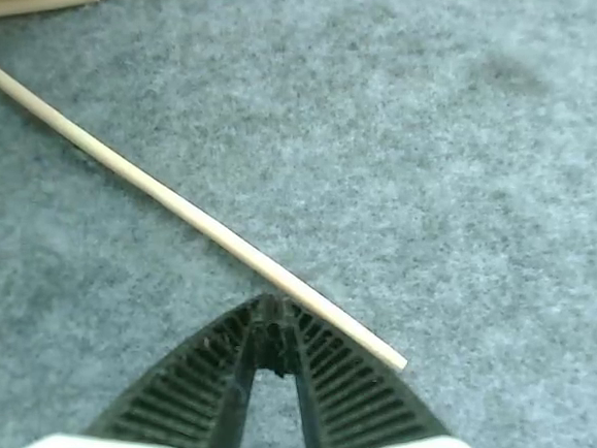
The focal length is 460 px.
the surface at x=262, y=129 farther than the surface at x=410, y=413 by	3.2 in.
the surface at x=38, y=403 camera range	5.7 in.
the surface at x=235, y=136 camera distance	6.5 in.
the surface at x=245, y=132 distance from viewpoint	6.5 in.
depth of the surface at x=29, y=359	5.9 in.
